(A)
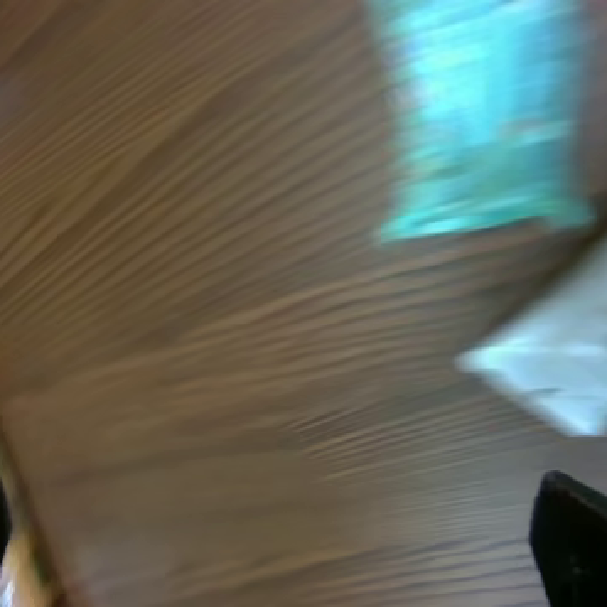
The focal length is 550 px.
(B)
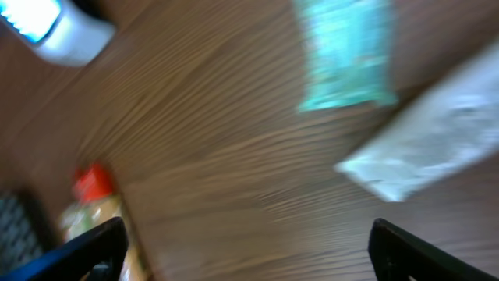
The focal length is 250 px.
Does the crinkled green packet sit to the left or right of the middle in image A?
Right.
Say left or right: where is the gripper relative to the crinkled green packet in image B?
Left.
